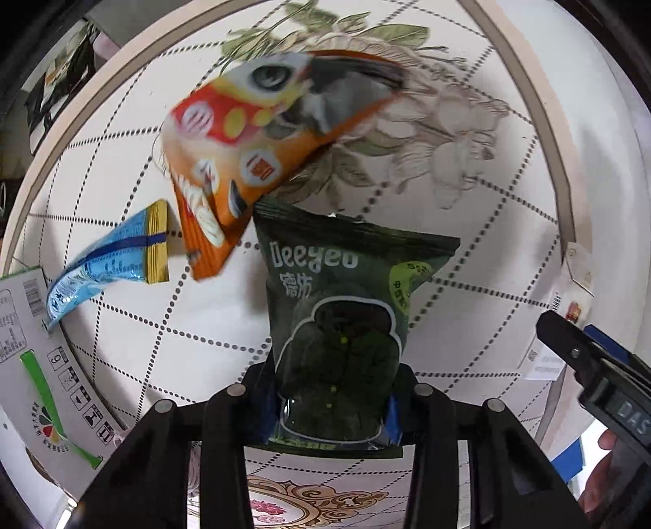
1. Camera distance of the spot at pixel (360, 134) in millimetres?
I'd estimate 93 mm.
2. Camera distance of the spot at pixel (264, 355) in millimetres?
I'd estimate 118 mm.
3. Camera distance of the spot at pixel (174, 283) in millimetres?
I'd estimate 109 mm.
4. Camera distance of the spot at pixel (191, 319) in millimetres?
I'd estimate 113 mm.
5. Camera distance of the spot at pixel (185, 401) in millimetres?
I'd estimate 128 mm.
